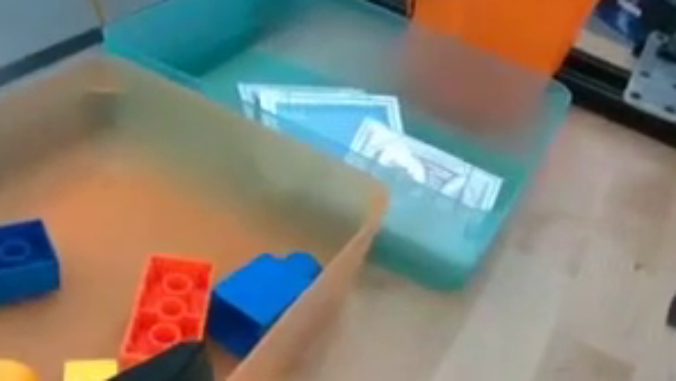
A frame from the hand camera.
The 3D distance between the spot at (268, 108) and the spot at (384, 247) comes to 112 millimeters.
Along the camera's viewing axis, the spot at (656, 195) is 536 millimeters out.
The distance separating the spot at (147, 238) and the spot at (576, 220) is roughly 278 millimeters.
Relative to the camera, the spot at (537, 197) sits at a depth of 504 millimeters.
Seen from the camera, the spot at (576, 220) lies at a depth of 492 millimeters.
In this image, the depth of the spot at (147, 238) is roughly 400 millimeters.
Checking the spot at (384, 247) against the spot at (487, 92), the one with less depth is the spot at (384, 247).
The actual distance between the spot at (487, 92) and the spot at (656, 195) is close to 151 millimeters.
